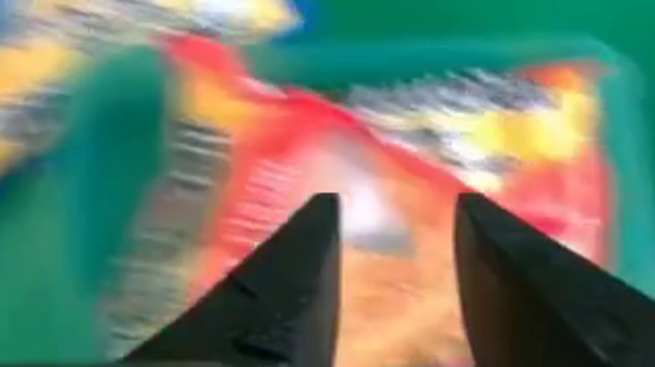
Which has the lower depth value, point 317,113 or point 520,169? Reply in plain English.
Point 317,113 sits closer.
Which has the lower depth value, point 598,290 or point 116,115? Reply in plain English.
Point 598,290 sits closer.
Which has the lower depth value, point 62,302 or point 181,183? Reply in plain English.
Point 181,183 sits closer.
